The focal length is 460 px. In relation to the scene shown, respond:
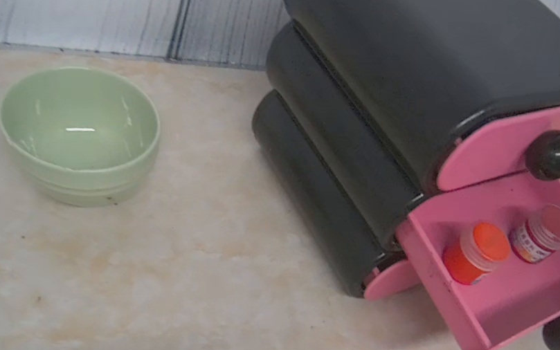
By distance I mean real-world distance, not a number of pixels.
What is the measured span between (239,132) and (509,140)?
0.255 metres

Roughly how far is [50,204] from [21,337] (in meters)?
0.110

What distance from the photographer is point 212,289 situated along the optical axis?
1.149ft

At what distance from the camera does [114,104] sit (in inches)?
15.57

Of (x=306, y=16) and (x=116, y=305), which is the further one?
(x=306, y=16)

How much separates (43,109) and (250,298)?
0.211 meters

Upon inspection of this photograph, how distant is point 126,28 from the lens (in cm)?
51.9

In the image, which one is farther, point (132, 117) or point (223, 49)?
point (223, 49)

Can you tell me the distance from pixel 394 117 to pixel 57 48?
36.6 cm

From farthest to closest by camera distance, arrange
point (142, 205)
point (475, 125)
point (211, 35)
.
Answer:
point (211, 35) → point (142, 205) → point (475, 125)

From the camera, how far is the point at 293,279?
378 millimetres

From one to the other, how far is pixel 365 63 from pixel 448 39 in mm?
51

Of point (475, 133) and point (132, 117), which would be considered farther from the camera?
point (132, 117)

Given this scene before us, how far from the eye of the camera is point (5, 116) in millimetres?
335

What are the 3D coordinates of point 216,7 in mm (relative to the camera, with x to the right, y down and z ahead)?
(-67, -155, 532)

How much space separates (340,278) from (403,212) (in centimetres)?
8.7

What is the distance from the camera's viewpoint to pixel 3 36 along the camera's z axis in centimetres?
48.7

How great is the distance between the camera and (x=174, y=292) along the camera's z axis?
34.0 centimetres

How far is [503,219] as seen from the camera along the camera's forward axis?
361mm

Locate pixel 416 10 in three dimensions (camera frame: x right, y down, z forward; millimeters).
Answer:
(86, -93, 331)

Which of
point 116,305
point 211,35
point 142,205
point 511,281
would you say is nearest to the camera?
point 116,305

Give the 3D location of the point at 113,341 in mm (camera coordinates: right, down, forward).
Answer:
(-115, 107, 301)

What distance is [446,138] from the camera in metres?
0.284
